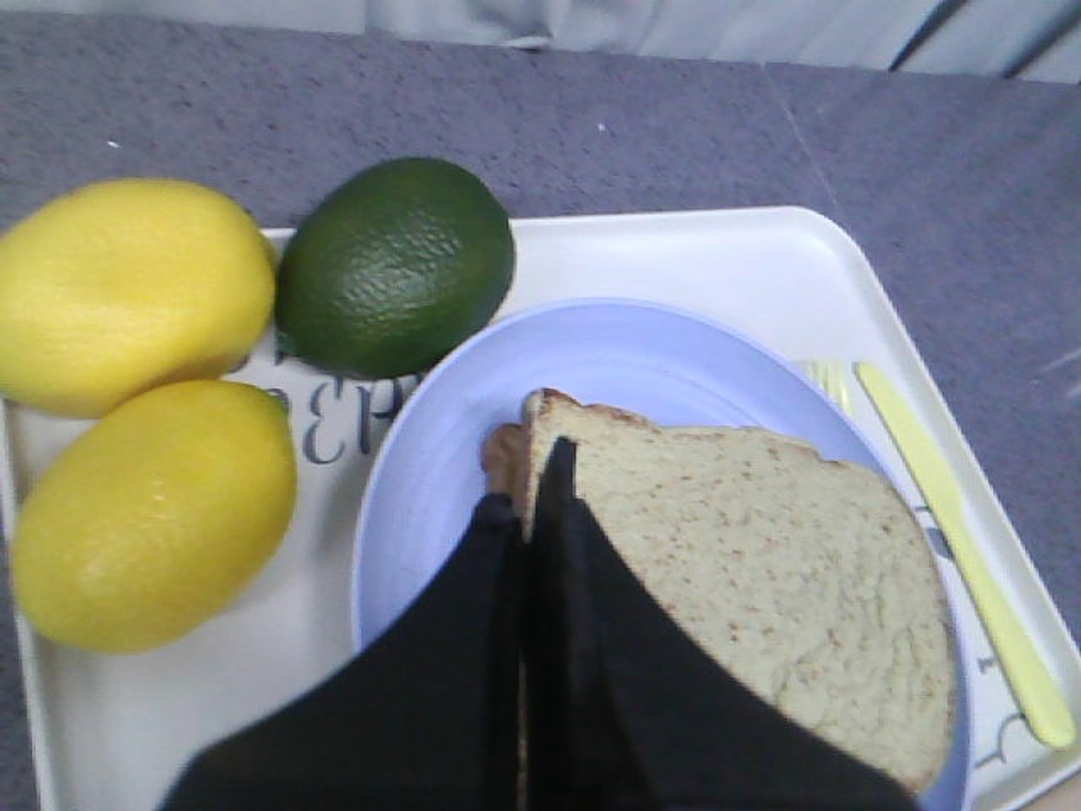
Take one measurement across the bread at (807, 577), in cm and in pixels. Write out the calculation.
Actual size ≈ 15.9 cm
Edges: (546, 390), (955, 683)
Size in pixels = √((955 - 546)² + (683 - 390)²) = 503 px
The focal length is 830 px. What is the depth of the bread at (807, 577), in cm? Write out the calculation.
Distance from the camera = focal length × actual size / size in pixels = 830 × 15.9 / 503 = 26.2 cm
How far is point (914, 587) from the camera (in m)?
0.272
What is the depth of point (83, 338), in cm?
21.6
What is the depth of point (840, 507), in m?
0.271
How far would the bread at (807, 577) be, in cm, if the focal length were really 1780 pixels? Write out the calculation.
Distance from the camera = focal length × actual size / size in pixels = 1780 × 15.9 / 503 = 56.3 cm
